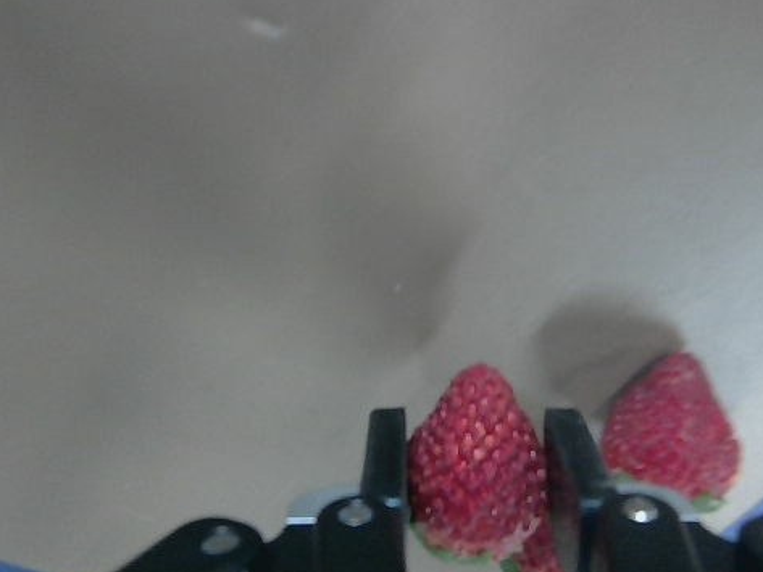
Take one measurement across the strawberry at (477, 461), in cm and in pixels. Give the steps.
Physical size ~ 3.8 cm
Edge pixels: (477, 364), (477, 555)
Size in pixels = 555 - 364 = 191 px
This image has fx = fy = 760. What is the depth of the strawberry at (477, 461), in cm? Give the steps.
Depth = focal length * physical size / size in pixels = 760 * 3.8 / 191 = 15.1 cm
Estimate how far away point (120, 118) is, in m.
0.14
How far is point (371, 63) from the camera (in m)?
0.14
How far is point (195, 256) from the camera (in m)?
0.16
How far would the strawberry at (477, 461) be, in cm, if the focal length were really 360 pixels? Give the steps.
Depth = focal length * physical size / size in pixels = 360 * 3.8 / 191 = 7.2 cm
